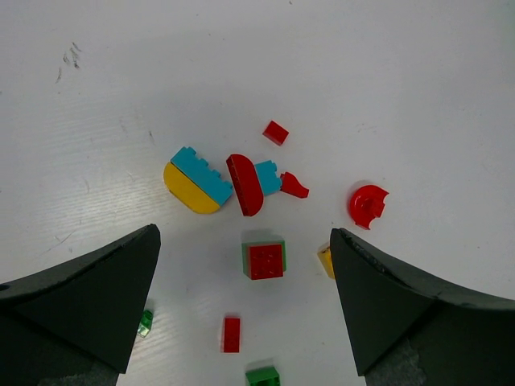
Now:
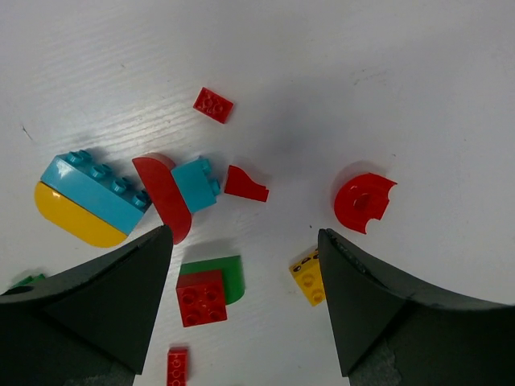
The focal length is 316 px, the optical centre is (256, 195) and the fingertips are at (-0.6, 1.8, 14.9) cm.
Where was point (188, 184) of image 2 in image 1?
[263, 174]
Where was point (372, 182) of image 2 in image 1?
[372, 191]
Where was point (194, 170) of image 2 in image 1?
[267, 166]
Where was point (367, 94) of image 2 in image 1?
[366, 138]
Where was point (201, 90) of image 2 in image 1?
[270, 122]
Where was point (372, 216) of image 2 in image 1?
[374, 215]
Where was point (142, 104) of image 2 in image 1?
[228, 127]
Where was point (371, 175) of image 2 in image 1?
[372, 186]
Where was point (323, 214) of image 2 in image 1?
[340, 213]
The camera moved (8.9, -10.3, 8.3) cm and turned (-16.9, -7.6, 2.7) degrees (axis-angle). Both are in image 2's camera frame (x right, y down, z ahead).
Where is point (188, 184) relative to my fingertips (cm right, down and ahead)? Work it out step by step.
Same point in image 1: (263, 174)
Lens distortion: small
Without the rotation = (263, 174) rotated by (16.9, 7.6, -2.7) degrees = (304, 73)
Parallax in x = 304 - 188 = 116 px
Pixels from centre = 304 - 256 = 48 px
Depth = (focal length × move right - pixels from centre × move ahead) / parallax = (316 × 8.9 - 48 × 8.3) / 116 = (2812.4 - 398.4) / 116 = 2414 / 116 = 20.8 cm
Right of the camera = (x - centre x) × depth / focal length = (188 - 256) × 20.8 / 316 = -4.5 cm
Down from the camera = (y - centre y) × depth / focal length = (184 - 195) × 20.8 / 316 = -0.7 cm
Offset = (right, down, depth) - fingertips = (-4.5, -0.7, 20.8) - (-0.6, 1.8, 14.9) = (-3.9, -2.5, 5.9) cm
If I closed now, would that point be between the fingertips? no
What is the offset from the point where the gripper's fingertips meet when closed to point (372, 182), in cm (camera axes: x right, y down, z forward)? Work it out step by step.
Same point in image 1: (372, 191)
Lens distortion: small
Without the rotation = (372, 191) rotated by (16.9, 7.6, -2.7) degrees = (428, 84)
Parallax in y = 84 - 182 = -98 px
Pixels from centre = 84 - 195 = -111 px
Depth = (focal length × move down - pixels from centre × move ahead) / parallax = (316 × (-10.3) - (-111) × 8.3) / (-98) = (-3254.8 - (-921.3)) / (-98) = -2333.5 / (-98) = 23.8 cm
Right of the camera = (x - centre x) × depth / focal length = (372 - 256) × 23.8 / 316 = 8.7 cm
Down from the camera = (y - centre y) × depth / focal length = (182 - 195) × 23.8 / 316 = -1.0 cm
Offset = (right, down, depth) - fingertips = (8.7, -1.0, 23.8) - (-0.6, 1.8, 14.9) = (9.3, -2.8, 8.9) cm
If I closed now, would that point be between the fingertips? no
